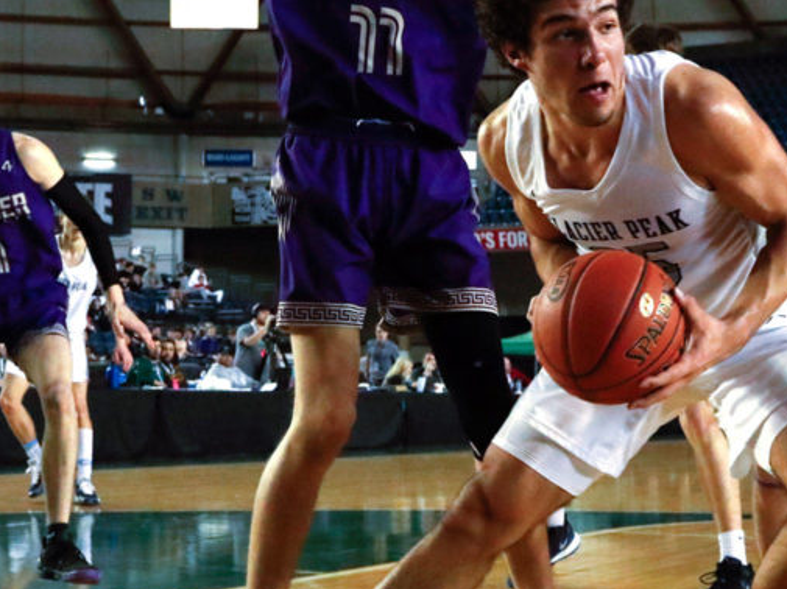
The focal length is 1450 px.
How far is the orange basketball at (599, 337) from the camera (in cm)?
248.8
